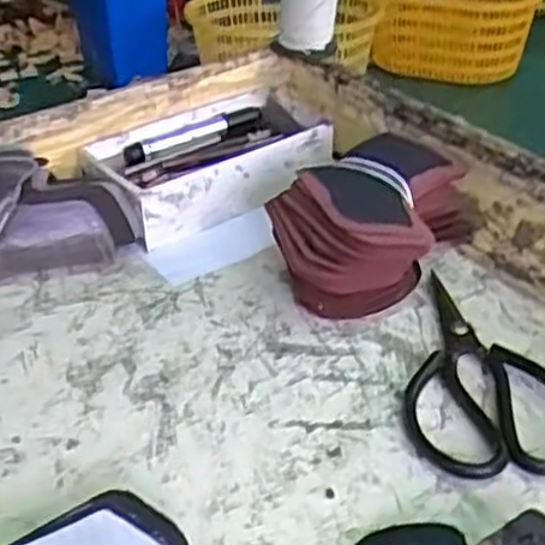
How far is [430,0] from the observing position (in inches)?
101.06

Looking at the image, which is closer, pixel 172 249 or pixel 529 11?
pixel 172 249

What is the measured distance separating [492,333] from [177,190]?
24.4 cm

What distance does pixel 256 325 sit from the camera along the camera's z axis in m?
0.571

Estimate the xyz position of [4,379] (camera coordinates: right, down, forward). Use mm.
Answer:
(-166, 66, 530)

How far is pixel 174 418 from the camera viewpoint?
503 millimetres

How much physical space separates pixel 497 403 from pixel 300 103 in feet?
1.119

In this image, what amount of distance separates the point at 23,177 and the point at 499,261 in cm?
34.1

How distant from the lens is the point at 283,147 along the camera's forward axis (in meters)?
0.668

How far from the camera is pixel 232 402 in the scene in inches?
20.21

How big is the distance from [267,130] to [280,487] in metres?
0.374

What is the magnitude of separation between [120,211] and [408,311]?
0.216 metres

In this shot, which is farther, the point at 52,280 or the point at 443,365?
the point at 52,280

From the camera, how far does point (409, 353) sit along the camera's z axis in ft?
1.774

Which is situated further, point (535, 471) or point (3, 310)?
point (3, 310)

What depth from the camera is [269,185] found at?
26.57 inches

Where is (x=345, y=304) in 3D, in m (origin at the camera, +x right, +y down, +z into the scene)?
(0.047, 0.021, 0.554)

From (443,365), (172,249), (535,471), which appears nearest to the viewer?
(535,471)

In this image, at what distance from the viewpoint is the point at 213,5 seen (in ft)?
7.396

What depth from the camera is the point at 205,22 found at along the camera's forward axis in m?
2.268

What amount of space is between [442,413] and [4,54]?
2.122 m

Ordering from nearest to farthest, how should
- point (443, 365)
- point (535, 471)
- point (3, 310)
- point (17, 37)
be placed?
point (535, 471), point (443, 365), point (3, 310), point (17, 37)

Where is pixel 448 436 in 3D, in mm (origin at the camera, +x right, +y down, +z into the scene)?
(100, 93, 485)
